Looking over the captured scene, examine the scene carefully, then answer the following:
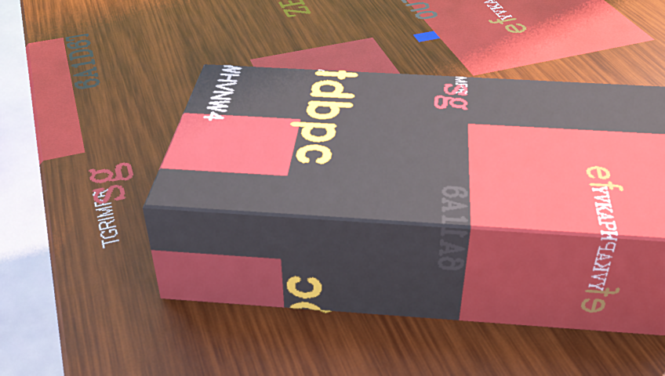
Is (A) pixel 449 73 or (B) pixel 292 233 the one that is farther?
(A) pixel 449 73

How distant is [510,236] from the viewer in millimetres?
257

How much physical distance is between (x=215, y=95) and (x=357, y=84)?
0.054 meters

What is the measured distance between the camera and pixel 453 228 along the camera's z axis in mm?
257

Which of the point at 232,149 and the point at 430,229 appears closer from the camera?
the point at 430,229

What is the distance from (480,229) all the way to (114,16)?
0.274 meters

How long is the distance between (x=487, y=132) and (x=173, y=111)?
154mm

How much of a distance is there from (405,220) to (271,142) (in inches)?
2.33

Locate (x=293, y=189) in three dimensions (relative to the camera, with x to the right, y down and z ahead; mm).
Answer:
(-12, 0, 271)

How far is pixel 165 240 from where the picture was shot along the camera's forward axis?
0.898 feet

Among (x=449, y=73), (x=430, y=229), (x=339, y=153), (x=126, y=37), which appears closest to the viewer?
(x=430, y=229)

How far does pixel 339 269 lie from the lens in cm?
27.4

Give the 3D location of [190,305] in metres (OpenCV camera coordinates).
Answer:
(-0.049, 0.040, 0.290)

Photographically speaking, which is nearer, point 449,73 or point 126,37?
point 449,73

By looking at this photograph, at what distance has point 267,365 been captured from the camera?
0.270 m

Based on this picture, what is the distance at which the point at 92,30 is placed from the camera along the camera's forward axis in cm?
44.0

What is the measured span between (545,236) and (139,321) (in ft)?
0.447

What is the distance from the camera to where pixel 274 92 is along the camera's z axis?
12.38 inches

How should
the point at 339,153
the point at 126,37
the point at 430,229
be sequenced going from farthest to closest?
the point at 126,37 → the point at 339,153 → the point at 430,229

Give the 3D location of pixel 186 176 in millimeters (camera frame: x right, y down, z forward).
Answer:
(-48, -4, 276)

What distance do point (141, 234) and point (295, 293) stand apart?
2.81 inches

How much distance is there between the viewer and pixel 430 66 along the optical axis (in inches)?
16.13

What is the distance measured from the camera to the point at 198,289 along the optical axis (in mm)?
287
